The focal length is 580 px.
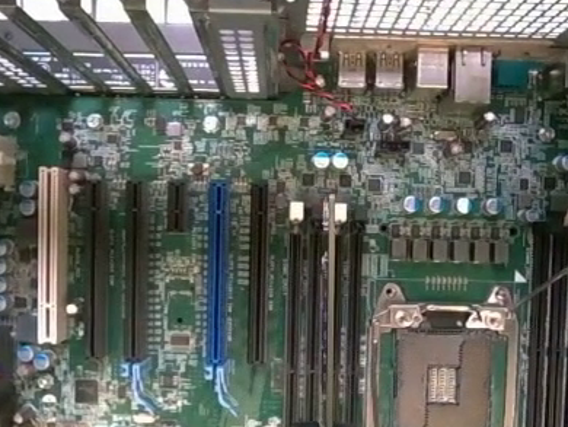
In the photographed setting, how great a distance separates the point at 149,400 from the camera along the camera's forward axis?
0.29m

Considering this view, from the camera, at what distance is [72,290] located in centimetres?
28.9

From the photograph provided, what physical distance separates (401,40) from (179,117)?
0.11m

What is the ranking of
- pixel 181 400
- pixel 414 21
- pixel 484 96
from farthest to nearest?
pixel 181 400 > pixel 484 96 > pixel 414 21

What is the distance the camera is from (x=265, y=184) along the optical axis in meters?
0.28

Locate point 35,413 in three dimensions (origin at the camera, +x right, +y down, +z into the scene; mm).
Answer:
(-128, 102, 284)

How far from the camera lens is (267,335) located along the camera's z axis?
11.33 inches

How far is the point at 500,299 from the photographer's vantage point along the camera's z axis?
29.1 cm

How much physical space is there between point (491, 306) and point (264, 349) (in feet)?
0.38

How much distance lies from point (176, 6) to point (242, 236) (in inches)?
5.03

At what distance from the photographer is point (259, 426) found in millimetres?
286

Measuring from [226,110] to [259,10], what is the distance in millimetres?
112

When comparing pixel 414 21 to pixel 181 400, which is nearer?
pixel 414 21

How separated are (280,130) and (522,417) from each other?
0.635 ft

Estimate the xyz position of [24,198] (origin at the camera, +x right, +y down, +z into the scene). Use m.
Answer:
(-0.131, -0.007, 0.289)

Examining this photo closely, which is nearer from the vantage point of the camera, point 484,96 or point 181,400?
point 484,96

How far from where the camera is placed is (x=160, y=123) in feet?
0.96

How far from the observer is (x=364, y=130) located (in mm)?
291

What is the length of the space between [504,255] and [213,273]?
146mm

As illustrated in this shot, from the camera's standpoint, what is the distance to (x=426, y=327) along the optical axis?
0.29 m

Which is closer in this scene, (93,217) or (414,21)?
(414,21)

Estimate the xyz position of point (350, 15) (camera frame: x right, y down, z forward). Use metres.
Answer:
(0.027, -0.079, 0.237)

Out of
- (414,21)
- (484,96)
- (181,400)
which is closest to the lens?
(414,21)
